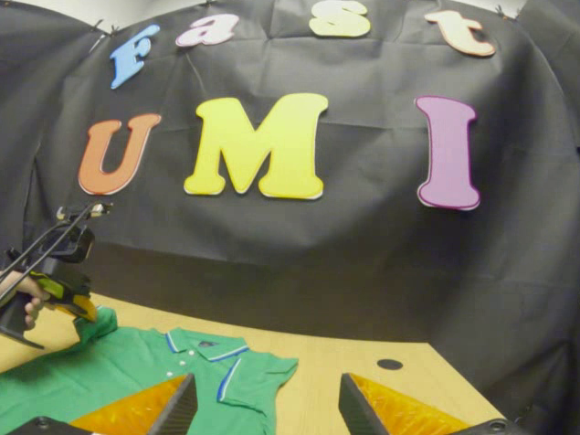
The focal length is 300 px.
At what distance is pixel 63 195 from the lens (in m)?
0.77

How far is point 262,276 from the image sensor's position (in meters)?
0.65

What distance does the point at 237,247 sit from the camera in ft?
2.13

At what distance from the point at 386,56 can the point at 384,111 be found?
249 mm

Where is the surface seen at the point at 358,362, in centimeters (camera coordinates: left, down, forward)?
(-14.2, 32.2, 50.5)

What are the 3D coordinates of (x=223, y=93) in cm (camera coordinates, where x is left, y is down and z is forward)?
(18.1, -40.6, 75.3)

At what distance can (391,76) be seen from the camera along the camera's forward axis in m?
0.67

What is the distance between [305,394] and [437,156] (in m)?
0.59

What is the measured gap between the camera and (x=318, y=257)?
62.4 centimetres

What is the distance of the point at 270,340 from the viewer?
1.955 ft

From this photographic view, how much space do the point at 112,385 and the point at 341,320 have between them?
509 mm

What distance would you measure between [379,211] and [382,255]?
0.11m

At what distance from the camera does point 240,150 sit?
0.69 metres

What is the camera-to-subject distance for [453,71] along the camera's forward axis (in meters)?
0.63

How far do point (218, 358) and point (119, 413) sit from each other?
42.6 cm

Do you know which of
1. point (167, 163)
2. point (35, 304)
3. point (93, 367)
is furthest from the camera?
point (167, 163)

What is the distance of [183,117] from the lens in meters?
0.76

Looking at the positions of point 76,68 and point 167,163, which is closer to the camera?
point 167,163

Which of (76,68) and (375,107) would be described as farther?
(76,68)

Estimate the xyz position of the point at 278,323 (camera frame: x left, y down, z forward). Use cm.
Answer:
(2.6, 28.6, 65.9)

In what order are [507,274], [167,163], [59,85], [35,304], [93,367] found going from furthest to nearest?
[59,85] > [167,163] > [507,274] > [93,367] > [35,304]

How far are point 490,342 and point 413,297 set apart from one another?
0.24 m

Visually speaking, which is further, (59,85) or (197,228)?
(59,85)
